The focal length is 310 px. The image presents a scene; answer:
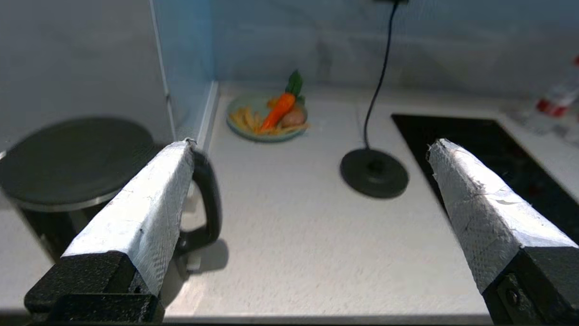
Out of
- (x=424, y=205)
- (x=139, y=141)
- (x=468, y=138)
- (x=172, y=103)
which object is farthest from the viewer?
(x=468, y=138)

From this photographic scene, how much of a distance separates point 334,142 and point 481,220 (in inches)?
25.67

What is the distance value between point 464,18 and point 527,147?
36.4 cm

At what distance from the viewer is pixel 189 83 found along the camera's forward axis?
21.08 inches

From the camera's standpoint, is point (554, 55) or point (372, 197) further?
point (554, 55)

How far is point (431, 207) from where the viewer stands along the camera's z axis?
1.965ft

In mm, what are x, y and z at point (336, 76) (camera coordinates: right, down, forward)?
(131, -242, 864)

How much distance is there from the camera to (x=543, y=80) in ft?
2.964

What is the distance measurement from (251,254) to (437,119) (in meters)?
0.643

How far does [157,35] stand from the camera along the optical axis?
0.347 m

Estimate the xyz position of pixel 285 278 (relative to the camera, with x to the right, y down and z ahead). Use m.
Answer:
(-0.006, 0.172, 0.459)

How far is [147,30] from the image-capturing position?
0.341 metres

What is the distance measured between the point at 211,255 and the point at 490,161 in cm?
65.3

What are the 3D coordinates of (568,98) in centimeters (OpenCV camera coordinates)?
(71.1, -16.5, 78.7)

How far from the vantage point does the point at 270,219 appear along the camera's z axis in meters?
0.542

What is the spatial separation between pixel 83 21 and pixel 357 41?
0.643 metres

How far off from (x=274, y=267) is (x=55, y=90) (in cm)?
37.8

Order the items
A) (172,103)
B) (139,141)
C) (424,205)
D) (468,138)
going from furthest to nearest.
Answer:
1. (468,138)
2. (424,205)
3. (172,103)
4. (139,141)

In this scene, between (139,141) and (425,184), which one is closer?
(139,141)

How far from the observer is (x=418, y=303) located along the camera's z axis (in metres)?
0.448

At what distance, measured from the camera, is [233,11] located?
0.741 meters

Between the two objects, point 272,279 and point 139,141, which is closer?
point 139,141

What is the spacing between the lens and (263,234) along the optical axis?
51.5 cm
